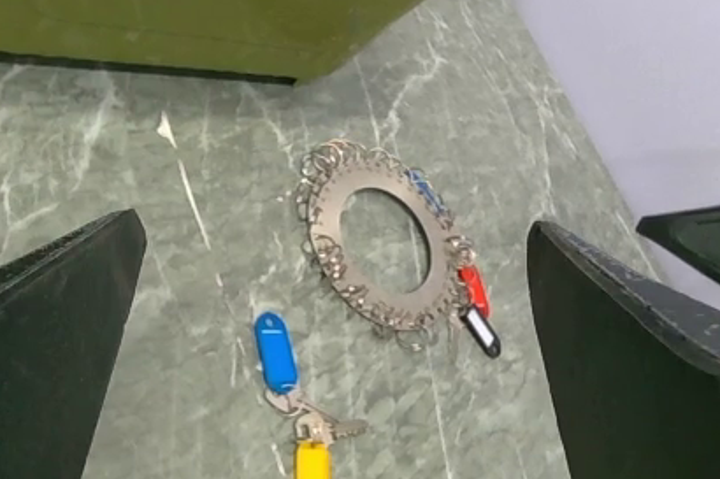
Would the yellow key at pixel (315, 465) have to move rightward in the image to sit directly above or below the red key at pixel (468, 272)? Yes.
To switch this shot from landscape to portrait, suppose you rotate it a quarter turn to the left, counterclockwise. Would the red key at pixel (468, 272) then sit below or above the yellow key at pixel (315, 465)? Above.
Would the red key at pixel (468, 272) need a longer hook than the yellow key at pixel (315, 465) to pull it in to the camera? Yes.
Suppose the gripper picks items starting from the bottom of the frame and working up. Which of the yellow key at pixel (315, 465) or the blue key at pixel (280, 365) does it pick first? The yellow key.
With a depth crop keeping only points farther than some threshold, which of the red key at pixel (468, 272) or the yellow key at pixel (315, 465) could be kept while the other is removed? The red key.
